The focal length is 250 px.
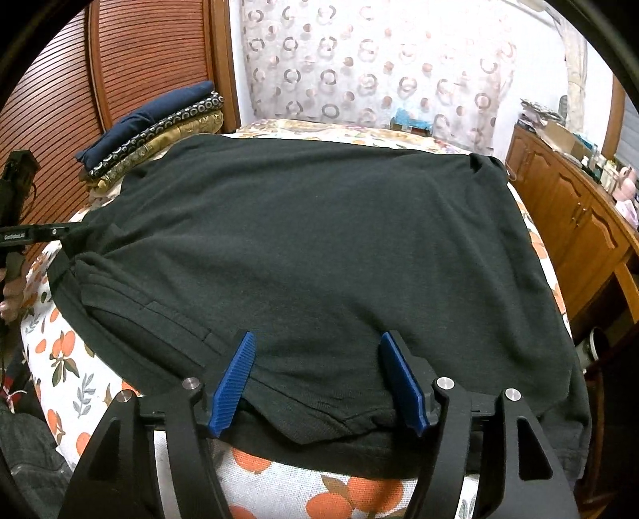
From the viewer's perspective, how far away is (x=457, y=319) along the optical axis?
129 mm

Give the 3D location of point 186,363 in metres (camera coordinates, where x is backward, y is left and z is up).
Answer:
(-0.115, 0.069, -0.047)

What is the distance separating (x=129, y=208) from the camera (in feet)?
0.731

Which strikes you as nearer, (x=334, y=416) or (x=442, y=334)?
(x=334, y=416)

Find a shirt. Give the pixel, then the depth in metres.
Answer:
(319, 247), 0.170 metres

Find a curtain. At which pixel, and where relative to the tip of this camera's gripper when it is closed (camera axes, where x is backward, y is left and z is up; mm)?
(379, 64), offset (-1285, -495, 1699)

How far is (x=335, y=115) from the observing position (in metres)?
1.859

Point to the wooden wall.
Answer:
(131, 55)

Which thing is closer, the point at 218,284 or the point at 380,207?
the point at 218,284

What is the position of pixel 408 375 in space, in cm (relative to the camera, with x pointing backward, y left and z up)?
(-8.4, -3.4, -3.7)

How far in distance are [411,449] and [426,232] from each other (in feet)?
0.477

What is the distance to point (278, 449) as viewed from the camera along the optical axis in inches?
3.87

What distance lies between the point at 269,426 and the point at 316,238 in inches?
4.92

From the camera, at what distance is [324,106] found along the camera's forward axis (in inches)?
72.01

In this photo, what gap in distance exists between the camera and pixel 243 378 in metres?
0.095

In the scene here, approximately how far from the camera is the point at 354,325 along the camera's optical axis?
13.1 cm

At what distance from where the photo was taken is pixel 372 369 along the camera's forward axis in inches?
4.52

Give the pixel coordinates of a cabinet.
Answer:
[567, 207]

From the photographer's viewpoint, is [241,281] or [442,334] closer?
[442,334]

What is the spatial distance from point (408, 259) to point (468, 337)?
6.5 cm

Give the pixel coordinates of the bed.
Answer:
[76, 383]

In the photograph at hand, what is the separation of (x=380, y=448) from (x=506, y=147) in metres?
2.392
